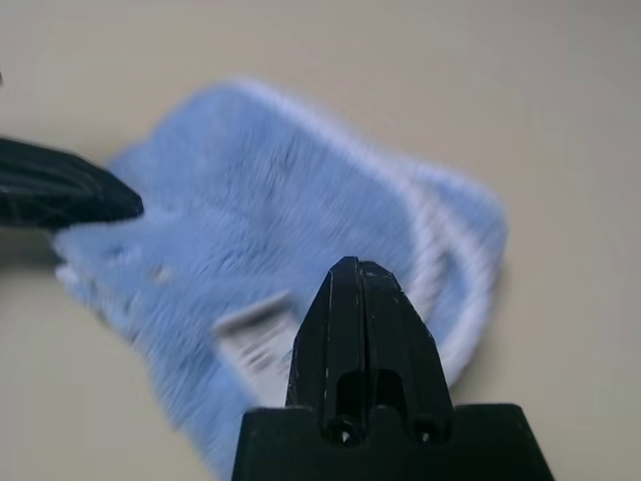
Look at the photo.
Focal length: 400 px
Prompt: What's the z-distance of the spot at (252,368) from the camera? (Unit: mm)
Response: Approximately 132 mm

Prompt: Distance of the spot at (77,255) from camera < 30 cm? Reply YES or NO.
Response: YES

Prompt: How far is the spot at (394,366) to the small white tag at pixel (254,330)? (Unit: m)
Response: Approximately 0.070 m

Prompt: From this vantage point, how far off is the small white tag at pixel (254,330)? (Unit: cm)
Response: Approximately 13.9 cm

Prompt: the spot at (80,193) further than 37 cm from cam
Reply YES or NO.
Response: NO

